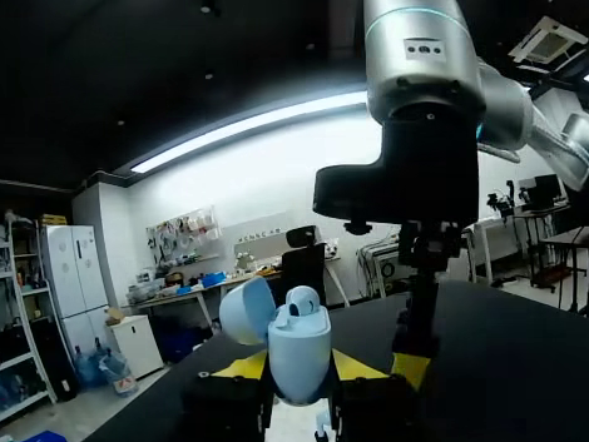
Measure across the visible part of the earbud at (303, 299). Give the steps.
True size: about 1.4 cm
Edge pixels: (286, 306), (317, 295)
Size in the image = sqrt((317 - 286)^2 + (306 - 295)^2) = 33 px
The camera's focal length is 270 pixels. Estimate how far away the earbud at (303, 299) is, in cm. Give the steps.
Depth = focal length * true size / size in the image = 270 * 1.4 / 33 = 11.5 cm
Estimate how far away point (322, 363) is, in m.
0.097
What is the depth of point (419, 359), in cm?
14.0
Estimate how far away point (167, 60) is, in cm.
204.6
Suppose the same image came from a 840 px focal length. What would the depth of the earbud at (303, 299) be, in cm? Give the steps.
Depth = focal length * true size / size in the image = 840 * 1.4 / 33 = 35.6 cm
